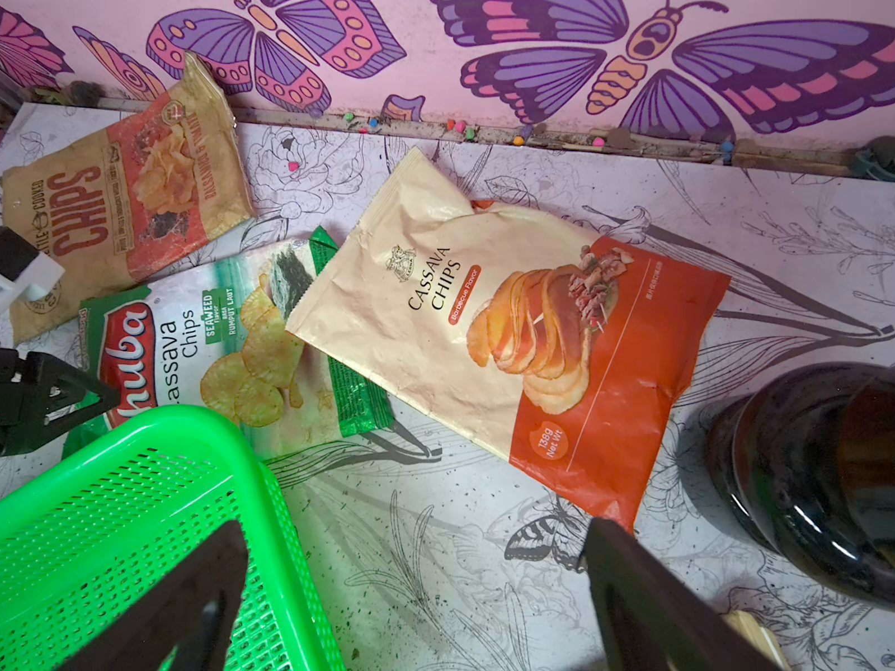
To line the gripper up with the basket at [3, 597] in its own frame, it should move 12.6 in to the left and 8.4 in down.
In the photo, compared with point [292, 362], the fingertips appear lower.
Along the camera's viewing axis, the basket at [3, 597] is 11.4 in out.
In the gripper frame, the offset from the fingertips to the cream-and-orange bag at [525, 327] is 3.3 in to the right, 1.7 in down and 8.1 in forward.
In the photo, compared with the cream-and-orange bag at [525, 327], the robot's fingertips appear lower.
